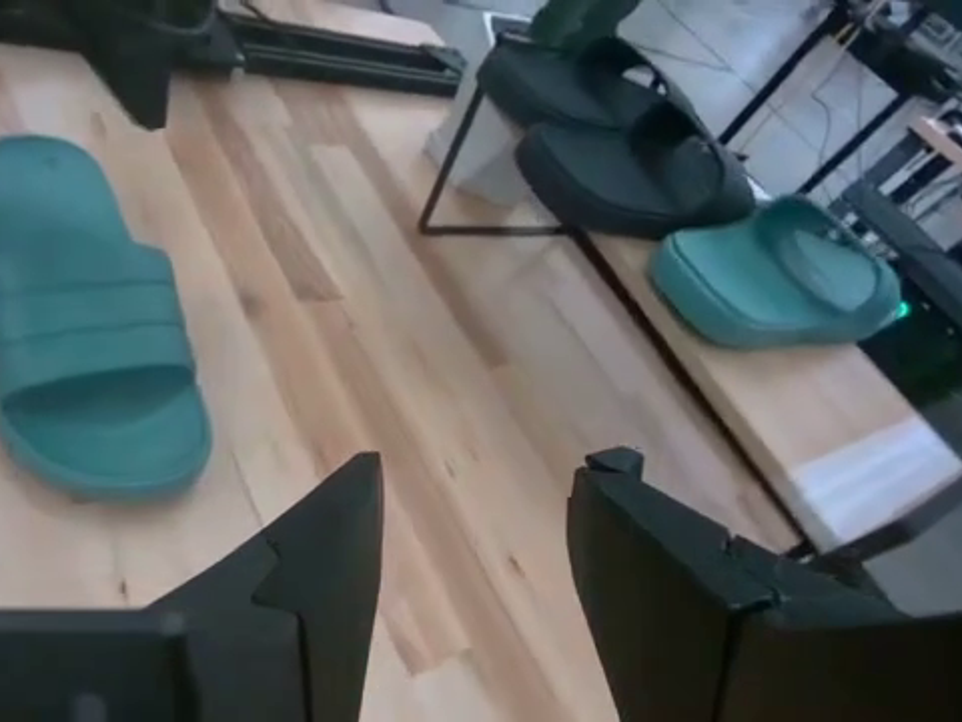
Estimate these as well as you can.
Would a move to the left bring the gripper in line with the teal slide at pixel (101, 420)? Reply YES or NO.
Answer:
YES
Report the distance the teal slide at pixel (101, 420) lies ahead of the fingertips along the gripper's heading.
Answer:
204 millimeters
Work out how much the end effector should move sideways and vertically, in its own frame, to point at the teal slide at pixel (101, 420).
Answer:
left by 169 millimeters, then down by 88 millimeters
